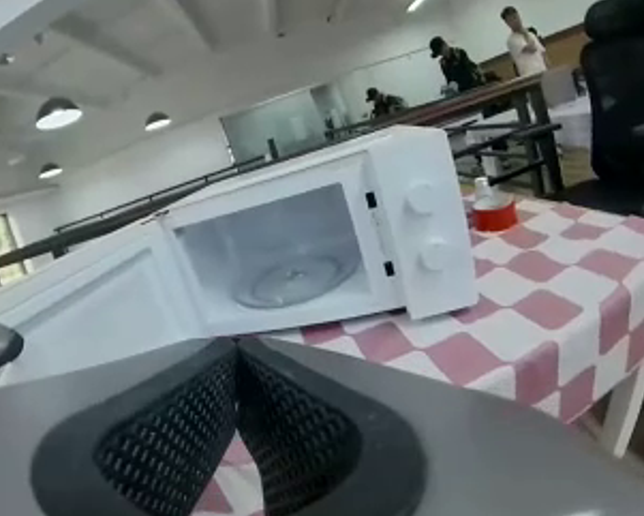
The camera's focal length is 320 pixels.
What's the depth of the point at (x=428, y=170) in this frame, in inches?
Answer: The depth is 15.3 in.
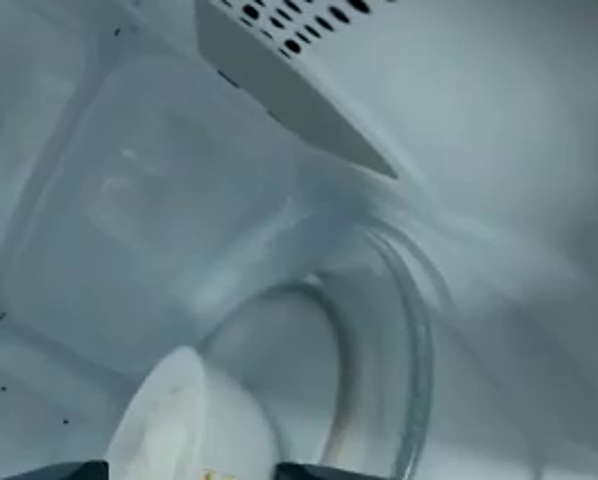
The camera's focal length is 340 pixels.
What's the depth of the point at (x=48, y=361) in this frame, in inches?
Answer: The depth is 9.9 in.
